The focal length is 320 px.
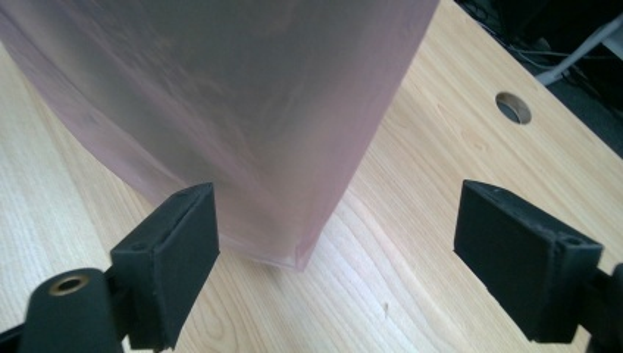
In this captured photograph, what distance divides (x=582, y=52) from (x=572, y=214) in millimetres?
1653

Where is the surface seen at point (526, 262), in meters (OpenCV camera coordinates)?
(0.046, 0.018, 0.068)

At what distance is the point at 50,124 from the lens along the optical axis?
0.23 metres

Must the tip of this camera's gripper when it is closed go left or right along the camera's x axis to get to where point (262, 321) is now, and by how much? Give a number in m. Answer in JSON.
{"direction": "left", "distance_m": 0.040}

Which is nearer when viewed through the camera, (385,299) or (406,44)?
(406,44)

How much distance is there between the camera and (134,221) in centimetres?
21.3

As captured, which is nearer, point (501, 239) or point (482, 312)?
point (501, 239)

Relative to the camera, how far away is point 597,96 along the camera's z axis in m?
1.65

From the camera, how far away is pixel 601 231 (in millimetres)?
322

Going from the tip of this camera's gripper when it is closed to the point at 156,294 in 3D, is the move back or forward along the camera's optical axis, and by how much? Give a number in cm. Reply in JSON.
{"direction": "back", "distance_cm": 5.1}

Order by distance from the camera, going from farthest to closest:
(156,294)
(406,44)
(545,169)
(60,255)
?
(545,169)
(60,255)
(406,44)
(156,294)

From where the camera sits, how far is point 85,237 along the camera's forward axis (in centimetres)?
20.1

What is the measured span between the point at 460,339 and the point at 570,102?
73.81 inches

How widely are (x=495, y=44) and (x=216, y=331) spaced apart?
483 mm

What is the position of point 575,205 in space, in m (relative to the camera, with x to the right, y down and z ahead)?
(0.277, 0.029, 0.330)

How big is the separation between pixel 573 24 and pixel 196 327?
6.901ft

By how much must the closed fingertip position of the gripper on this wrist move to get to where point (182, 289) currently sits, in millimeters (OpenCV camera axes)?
(-37, 17, -41)

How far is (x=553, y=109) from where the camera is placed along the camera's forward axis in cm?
40.1

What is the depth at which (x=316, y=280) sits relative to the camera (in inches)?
8.89

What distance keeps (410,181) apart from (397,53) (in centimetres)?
18.4

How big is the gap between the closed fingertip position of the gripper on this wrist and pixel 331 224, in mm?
139

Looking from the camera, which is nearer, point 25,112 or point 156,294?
point 156,294

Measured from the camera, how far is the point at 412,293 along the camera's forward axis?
0.786ft

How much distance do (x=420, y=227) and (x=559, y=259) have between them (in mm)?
215

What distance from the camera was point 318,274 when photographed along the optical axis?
0.23 metres

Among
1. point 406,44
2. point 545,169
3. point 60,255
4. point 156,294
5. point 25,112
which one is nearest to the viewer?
point 156,294

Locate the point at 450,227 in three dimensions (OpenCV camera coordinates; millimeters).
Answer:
(122, 43, 277)
